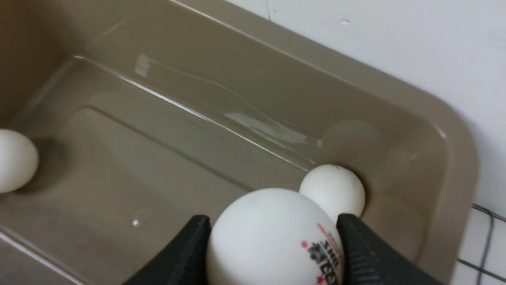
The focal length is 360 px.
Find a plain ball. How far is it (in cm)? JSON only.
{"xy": [18, 149], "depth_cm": 22.4}
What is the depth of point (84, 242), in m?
0.23
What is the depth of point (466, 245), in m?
0.24
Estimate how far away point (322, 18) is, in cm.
18.1
